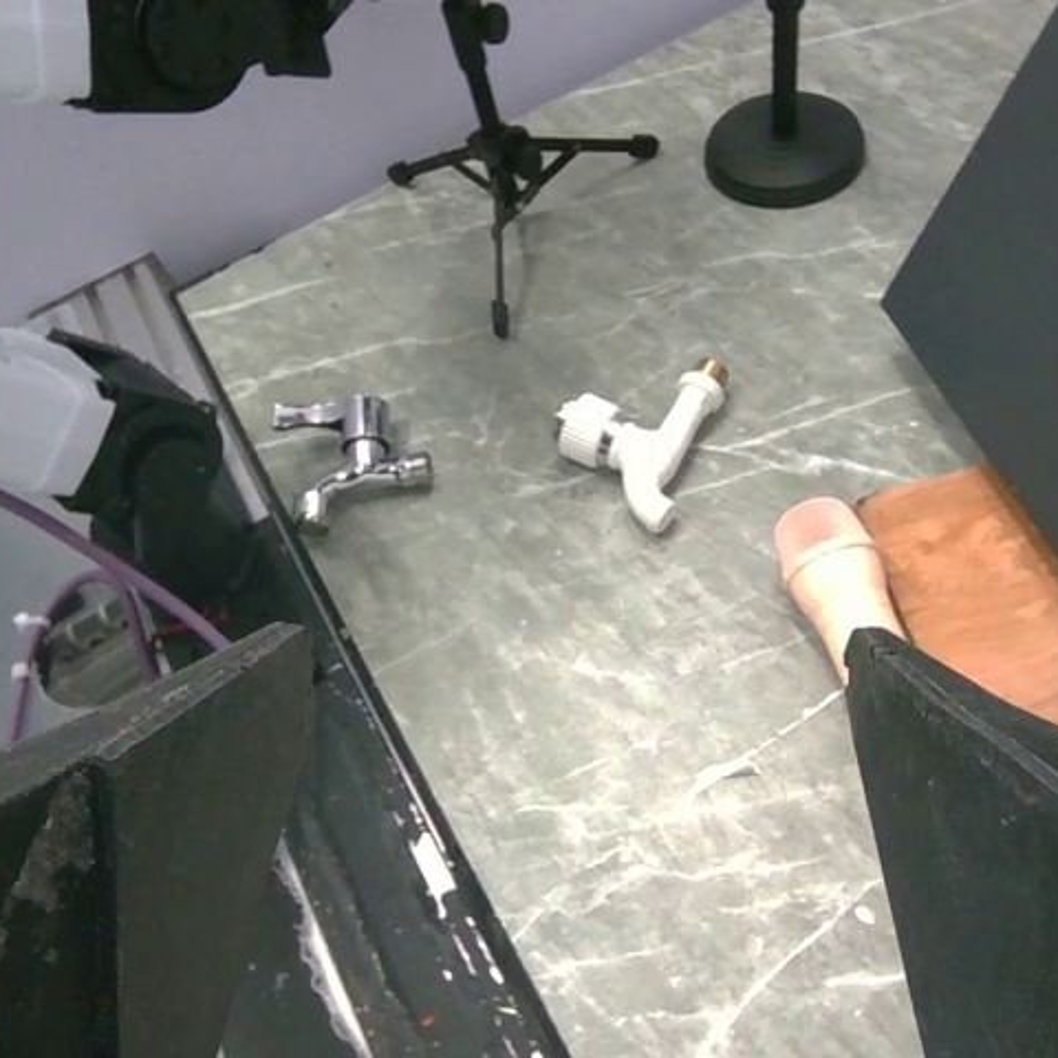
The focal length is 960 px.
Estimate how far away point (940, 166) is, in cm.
64.0
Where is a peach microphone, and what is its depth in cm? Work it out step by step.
Position in the image: (823, 541)
Opposite edges: (799, 606), (881, 558)
Apparent size = √((881 − 799)² + (606 − 558)²) = 95 px
Physical size ≈ 4.4 cm
Depth = focal length × physical size / apparent size = 960 × 4.4 / 95 = 44.5 cm
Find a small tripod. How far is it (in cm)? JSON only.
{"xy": [512, 153], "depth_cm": 64.7}
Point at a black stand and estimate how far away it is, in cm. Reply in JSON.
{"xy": [783, 153], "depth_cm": 64.6}
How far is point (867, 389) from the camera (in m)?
0.550
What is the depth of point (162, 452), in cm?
42.8
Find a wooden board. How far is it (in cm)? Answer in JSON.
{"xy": [999, 616], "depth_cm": 45.2}
